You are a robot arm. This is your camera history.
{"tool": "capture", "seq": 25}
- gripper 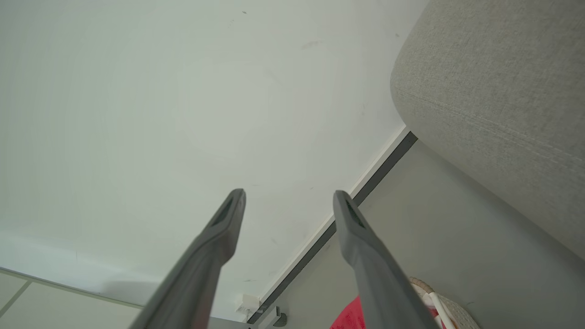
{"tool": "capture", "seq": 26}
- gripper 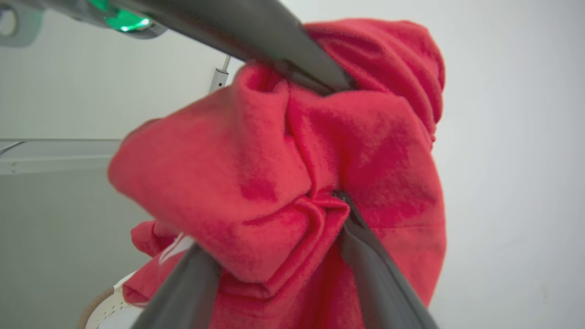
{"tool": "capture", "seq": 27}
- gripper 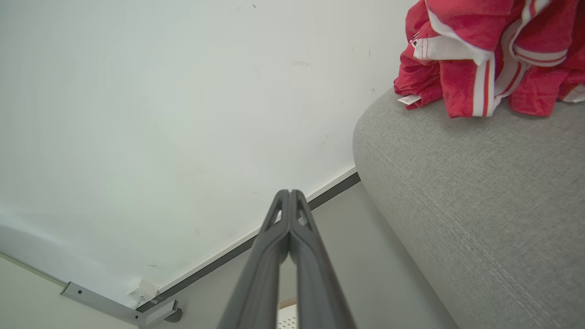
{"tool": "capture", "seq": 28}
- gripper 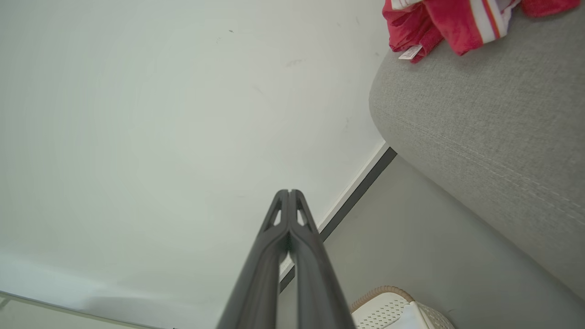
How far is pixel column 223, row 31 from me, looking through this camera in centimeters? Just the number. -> 50.3
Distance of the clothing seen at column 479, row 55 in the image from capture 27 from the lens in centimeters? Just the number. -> 16.3
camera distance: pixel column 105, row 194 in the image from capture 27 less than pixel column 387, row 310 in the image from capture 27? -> No
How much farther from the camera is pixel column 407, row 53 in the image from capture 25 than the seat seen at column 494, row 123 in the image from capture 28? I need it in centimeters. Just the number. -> 14.9
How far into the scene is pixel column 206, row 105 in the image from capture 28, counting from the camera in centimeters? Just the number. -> 58.0
